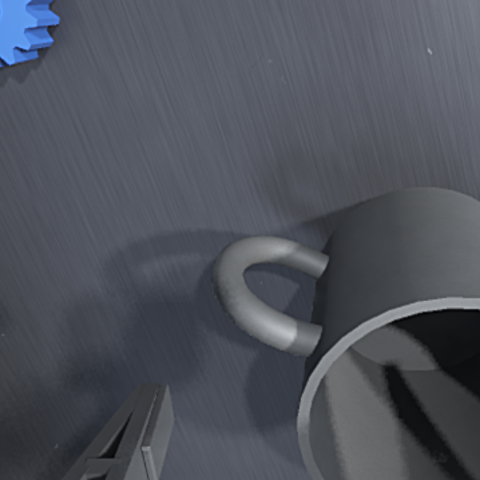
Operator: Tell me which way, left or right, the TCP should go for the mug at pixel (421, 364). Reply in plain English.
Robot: To reach the mug at pixel (421, 364), the hand has to go right.
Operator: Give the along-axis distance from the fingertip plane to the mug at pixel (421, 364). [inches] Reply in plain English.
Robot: Depth-wise, along the approach, the mug at pixel (421, 364) lies in front of the fingers by 3.6 inches.
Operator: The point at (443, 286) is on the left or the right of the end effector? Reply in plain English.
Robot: With respect to the fingers, the point at (443, 286) is located on the right.
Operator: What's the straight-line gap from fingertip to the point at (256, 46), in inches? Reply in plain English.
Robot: The straight-line distance between the gripper tips and the point at (256, 46) is 5.3 inches.
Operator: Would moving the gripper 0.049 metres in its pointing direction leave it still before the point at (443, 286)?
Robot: nope
